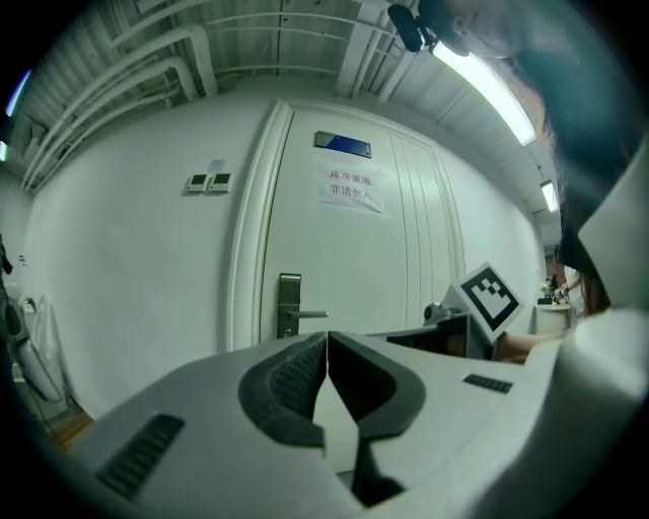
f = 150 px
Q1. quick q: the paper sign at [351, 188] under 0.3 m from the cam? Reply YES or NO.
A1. NO

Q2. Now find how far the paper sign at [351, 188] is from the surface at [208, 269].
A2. Somewhere around 0.631 m.

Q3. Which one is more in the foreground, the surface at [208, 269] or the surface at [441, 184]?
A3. The surface at [208, 269].

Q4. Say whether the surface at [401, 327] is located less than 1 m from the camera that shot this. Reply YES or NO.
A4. YES

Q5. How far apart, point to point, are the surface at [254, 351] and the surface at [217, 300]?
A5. Close to 0.502 m.

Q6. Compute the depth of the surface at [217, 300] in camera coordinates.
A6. I'd estimate 0.445 m.

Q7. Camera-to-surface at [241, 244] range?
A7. 0.473 m or so.

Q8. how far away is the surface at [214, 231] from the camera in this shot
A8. The depth is 0.476 m.

